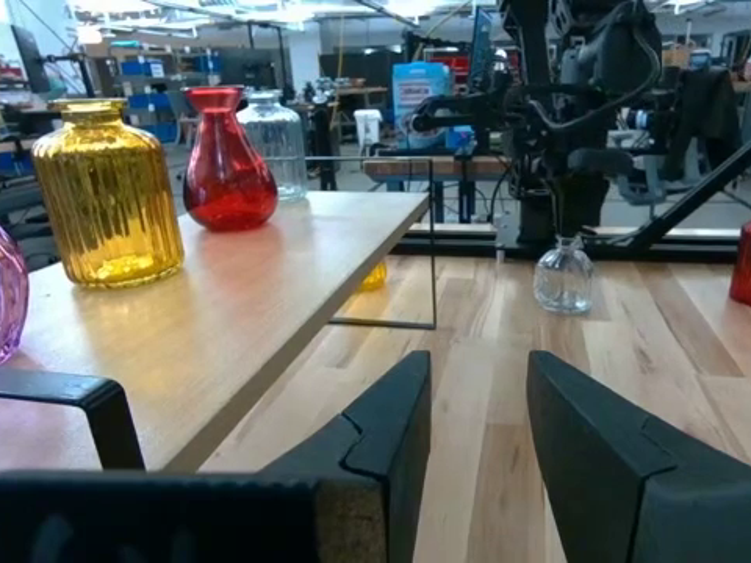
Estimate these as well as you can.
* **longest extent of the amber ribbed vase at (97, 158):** 0.094 m
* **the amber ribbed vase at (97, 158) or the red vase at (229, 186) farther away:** the red vase
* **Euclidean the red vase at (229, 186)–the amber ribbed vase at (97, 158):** 0.119 m
